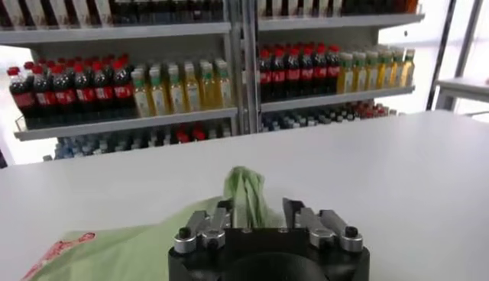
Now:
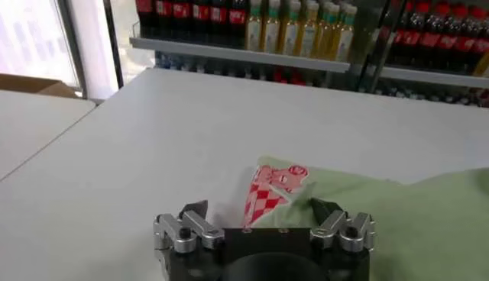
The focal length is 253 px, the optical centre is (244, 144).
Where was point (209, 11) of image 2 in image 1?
[94, 92]
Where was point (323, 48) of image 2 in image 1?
[210, 100]
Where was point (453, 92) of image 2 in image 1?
[335, 108]
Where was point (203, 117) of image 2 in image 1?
[43, 206]
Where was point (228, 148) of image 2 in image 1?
[54, 232]
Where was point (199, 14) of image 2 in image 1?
[84, 97]
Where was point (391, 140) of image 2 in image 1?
[222, 178]
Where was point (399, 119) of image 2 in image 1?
[239, 156]
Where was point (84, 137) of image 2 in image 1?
out of view
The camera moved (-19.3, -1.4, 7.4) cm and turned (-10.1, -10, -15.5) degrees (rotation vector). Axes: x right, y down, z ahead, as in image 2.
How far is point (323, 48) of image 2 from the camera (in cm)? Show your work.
In image 1: (210, 100)
Lens distortion: small
Corrected for the turn = (210, 100) rotated by (10.1, 10, 15.5) degrees = (273, 51)
Disparity in x = 273 - 323 = -50 px
Pixels from centre = 273 - 244 = 29 px
Depth = (focal length × move right - pixels from centre × move ahead) / disparity = (253 × (-19.3) - 29 × 7.4) / (-50) = (-4882.9 - 214.6) / (-50) = -5097.5 / (-50) = 102.0 cm
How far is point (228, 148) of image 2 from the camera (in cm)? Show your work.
In image 1: (54, 232)
Lens distortion: small
Corrected for the turn = (54, 232) rotated by (10.1, 10, 15.5) degrees = (111, 138)
Disparity in x = 111 - 228 = -117 px
Pixels from centre = 111 - 244 = -133 px
Depth = (focal length × move right - pixels from centre × move ahead) / disparity = (253 × (-19.3) - (-133) × 7.4) / (-117) = (-4882.9 - (-984.2)) / (-117) = -3898.7 / (-117) = 33.3 cm
